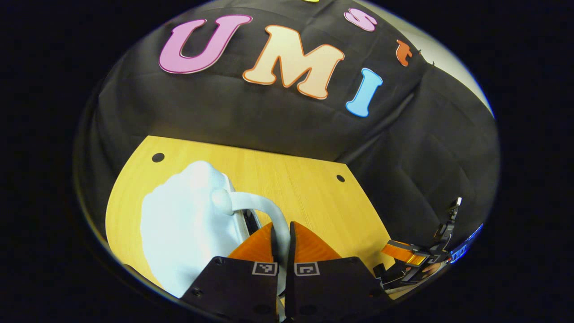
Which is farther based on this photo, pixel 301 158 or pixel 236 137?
pixel 301 158

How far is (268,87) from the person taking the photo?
0.443 metres

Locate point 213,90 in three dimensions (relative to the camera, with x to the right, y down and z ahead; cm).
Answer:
(-25.8, -29.2, 39.7)

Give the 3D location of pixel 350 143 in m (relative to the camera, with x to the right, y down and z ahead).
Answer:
(0.372, -0.136, 0.769)

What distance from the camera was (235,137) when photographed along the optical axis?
1.899ft

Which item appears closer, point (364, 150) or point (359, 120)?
point (359, 120)

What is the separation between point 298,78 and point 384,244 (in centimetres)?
86.7

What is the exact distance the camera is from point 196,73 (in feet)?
1.050

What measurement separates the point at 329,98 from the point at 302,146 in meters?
0.293

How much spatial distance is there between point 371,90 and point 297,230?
765 mm

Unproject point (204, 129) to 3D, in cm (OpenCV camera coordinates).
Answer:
(-34.2, -16.0, 51.2)

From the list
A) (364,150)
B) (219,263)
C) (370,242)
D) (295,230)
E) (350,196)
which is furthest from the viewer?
(364,150)

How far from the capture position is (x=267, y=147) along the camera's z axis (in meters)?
0.666

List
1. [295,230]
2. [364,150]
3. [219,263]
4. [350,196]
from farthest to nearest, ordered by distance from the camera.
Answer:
1. [364,150]
2. [350,196]
3. [295,230]
4. [219,263]

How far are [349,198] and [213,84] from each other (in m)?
0.779

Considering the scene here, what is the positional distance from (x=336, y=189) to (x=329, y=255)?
1.976 ft

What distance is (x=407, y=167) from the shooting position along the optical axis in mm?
709

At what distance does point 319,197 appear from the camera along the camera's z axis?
0.565 m

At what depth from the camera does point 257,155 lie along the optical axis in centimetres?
63.0

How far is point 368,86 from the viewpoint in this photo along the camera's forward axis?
518 millimetres

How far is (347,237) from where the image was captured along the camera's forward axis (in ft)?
1.429

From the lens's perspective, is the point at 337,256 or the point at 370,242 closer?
the point at 337,256

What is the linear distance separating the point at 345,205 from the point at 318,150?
0.351 m
